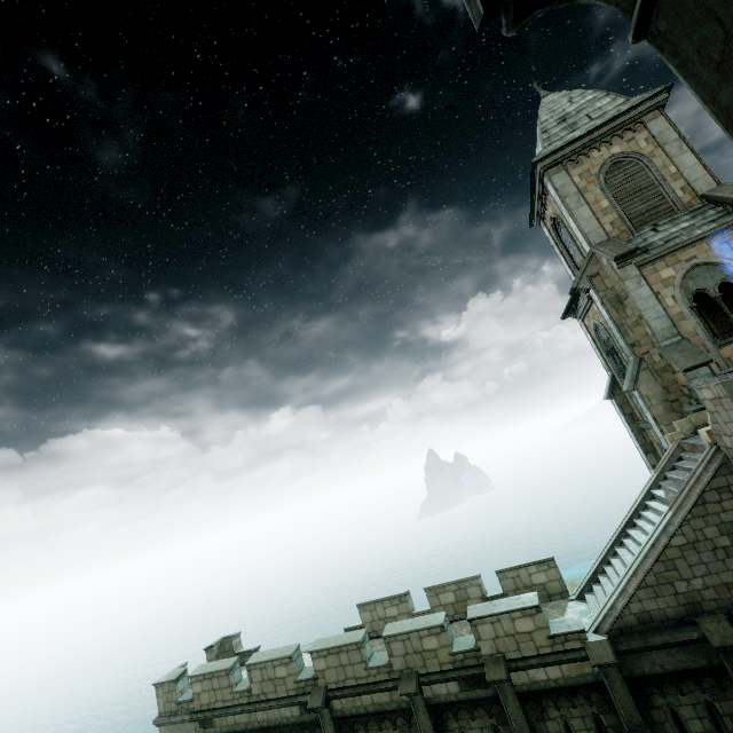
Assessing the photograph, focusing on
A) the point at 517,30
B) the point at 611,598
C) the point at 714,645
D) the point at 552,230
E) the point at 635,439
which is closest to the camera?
the point at 517,30

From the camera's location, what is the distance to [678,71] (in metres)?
1.04

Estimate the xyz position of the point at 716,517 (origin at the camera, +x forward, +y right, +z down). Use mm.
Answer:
(9695, 9256, 3984)

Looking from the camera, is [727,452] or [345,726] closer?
[727,452]

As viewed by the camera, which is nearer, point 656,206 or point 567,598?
point 567,598

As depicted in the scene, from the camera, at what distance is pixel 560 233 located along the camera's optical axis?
19266 mm

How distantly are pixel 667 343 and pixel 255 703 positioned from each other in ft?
66.7

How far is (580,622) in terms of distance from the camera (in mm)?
10477

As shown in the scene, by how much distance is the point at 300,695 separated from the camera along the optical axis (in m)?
13.0

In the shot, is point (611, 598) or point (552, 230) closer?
point (611, 598)

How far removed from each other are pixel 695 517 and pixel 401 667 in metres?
9.83

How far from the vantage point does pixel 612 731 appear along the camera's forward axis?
9852 mm

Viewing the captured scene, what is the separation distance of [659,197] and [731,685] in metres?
16.5

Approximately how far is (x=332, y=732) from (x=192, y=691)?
21.1 feet

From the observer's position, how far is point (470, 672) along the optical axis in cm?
1102

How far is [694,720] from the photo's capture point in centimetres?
927

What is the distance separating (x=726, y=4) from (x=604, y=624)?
13.8 m

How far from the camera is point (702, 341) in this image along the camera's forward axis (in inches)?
525

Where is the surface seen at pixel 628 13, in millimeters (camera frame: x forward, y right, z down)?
(1113, 795, -1073)

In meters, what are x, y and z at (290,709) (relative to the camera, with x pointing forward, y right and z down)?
(13.14, -2.73, 12.30)

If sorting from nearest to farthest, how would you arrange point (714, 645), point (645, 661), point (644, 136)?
1. point (714, 645)
2. point (645, 661)
3. point (644, 136)

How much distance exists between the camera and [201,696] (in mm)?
14641

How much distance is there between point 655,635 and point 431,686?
6.59 meters
